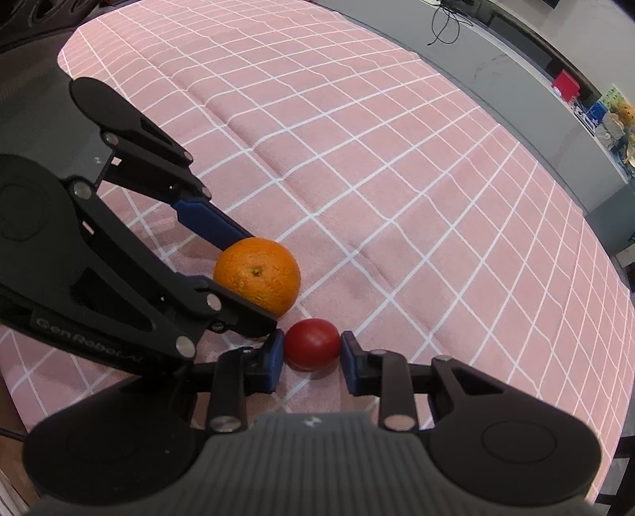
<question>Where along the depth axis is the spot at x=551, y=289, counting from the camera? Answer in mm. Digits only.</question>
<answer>226</answer>
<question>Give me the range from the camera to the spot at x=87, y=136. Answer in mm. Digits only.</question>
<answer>87</answer>
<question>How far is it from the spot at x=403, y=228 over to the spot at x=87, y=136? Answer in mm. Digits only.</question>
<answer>206</answer>
